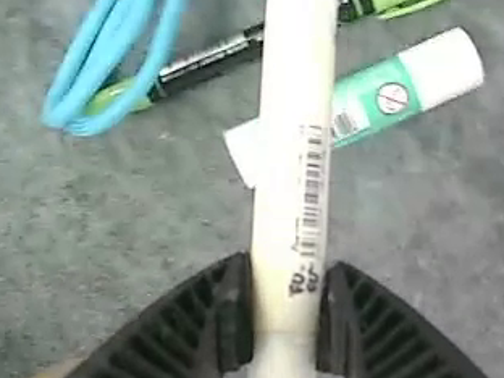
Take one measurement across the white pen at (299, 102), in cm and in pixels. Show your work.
True span: about 1.3 cm
Edge pixels: (261, 101), (332, 104)
Span in the image = sqrt((332 - 261)^2 + (104 - 101)^2) = 71 px
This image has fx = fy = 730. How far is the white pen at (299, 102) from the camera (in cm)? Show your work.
Depth = focal length * true span / span in the image = 730 * 1.3 / 71 = 13.4 cm
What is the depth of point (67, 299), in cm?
24.4
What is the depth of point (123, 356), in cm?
10.2
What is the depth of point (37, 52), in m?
0.23
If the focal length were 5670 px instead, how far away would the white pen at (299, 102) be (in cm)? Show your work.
Depth = focal length * true span / span in the image = 5670 * 1.3 / 71 = 103.8 cm
